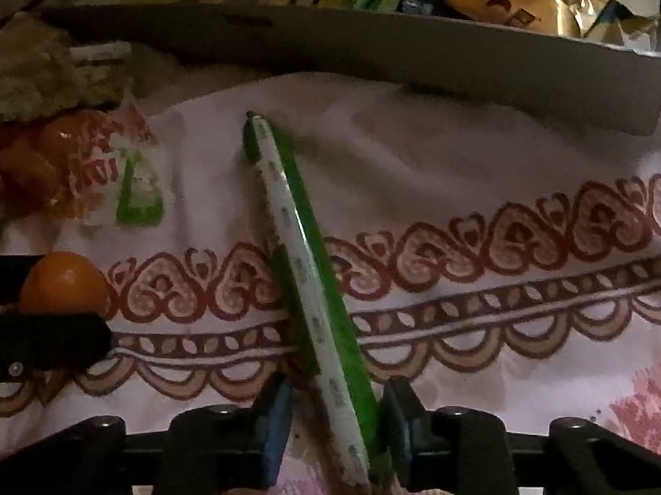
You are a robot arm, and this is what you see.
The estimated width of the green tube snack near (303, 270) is 17 millimetres.
